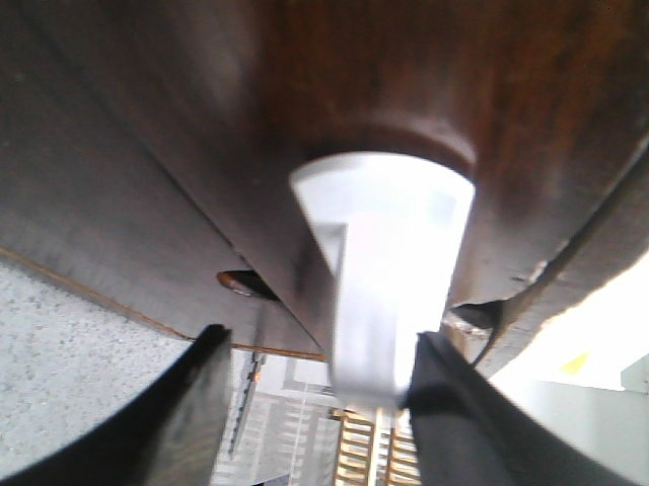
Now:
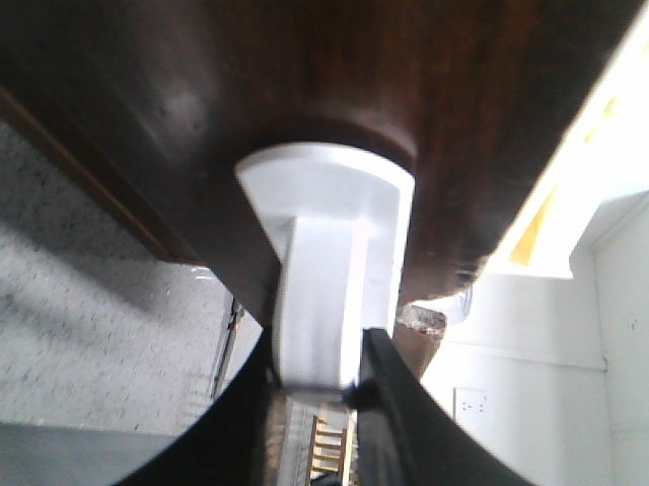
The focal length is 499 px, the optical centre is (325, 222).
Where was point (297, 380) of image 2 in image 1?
moved
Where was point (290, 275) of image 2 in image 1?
moved
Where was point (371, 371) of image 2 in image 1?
on the gripper
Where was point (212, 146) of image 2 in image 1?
moved
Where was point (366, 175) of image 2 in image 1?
moved
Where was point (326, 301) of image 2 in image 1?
moved
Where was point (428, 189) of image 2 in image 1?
moved
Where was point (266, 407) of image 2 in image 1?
on the gripper
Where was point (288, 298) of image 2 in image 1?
moved
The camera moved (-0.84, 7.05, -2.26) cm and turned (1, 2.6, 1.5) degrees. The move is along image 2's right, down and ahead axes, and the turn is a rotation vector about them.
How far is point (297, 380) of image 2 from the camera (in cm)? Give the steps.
Same point in image 1: it moved, so can't triangulate
Estimated depth ≈ 9.2 cm
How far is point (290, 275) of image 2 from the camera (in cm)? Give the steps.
Same point in image 1: it moved, so can't triangulate
Estimated depth ≈ 9.5 cm
